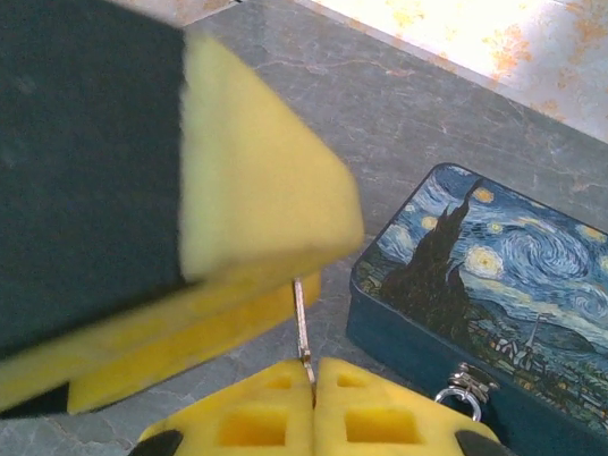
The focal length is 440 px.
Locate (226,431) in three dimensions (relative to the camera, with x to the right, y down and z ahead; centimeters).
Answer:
(-1.2, 3.2, 7.2)

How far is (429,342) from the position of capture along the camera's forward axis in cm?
23.7

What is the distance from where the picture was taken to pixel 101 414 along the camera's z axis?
0.913 ft

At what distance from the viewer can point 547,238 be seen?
26.9 cm

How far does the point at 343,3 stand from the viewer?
2.009 feet

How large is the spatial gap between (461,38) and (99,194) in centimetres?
56.6

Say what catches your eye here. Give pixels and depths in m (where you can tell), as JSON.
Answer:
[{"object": "tabletop", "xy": [403, 117], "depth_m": 0.465}, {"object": "padlock", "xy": [463, 387], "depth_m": 0.243}, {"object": "key", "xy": [303, 327]}, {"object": "box", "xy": [539, 276], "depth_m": 0.252}]

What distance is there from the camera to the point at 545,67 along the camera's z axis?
0.473 meters

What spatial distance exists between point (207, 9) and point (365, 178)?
46.8 centimetres

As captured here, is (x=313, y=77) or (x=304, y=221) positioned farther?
(x=313, y=77)

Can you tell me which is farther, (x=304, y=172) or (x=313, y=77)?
(x=313, y=77)

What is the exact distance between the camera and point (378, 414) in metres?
0.071

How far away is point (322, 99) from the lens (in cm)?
48.5

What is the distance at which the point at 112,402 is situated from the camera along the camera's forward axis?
99 mm

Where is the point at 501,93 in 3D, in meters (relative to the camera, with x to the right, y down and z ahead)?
(0.229, -0.155, 0.499)

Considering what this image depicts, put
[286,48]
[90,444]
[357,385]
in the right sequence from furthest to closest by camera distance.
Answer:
[286,48] > [90,444] > [357,385]

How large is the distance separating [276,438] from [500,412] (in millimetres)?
212

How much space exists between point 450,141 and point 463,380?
0.893ft
